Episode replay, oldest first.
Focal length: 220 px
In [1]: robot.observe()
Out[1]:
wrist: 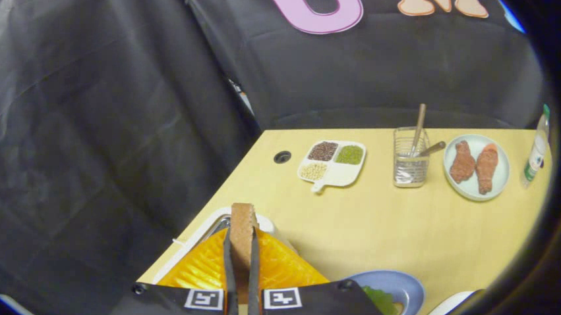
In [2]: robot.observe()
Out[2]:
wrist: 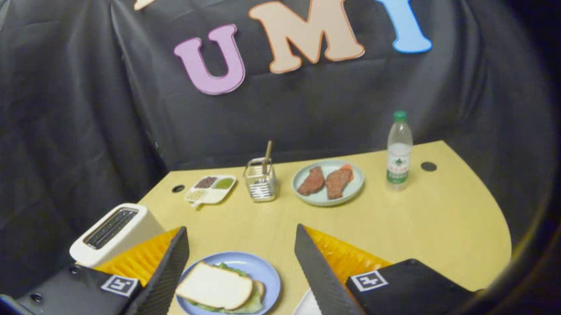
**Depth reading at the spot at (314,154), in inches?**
35.2 inches

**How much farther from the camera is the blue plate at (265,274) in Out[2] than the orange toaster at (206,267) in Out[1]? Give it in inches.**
10.7 inches

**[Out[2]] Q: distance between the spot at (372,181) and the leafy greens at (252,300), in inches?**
18.5 inches

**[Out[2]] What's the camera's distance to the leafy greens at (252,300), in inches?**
11.4 inches

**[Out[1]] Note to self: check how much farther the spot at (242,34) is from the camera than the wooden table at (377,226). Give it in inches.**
11.8 inches

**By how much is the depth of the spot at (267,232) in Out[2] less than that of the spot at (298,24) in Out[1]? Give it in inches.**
3.0 inches

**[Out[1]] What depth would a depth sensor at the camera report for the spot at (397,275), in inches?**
9.9 inches

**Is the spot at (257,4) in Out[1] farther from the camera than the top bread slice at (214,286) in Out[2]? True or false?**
True

